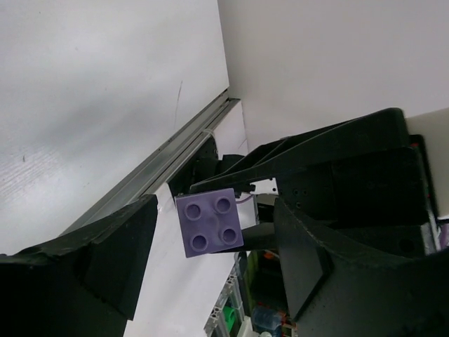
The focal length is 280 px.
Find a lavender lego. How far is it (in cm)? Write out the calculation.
Position in the image: (208, 214)
Opposite edges: (204, 193), (215, 251)
Size in the image = √((215 - 204)² + (251 - 193)²) = 59 px
True size ≈ 3.4 cm
Depth = focal length × true size / size in the image = 280 × 3.4 / 59 = 16.1 cm
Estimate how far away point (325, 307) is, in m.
0.072
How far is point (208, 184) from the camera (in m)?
0.170
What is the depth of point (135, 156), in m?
0.463
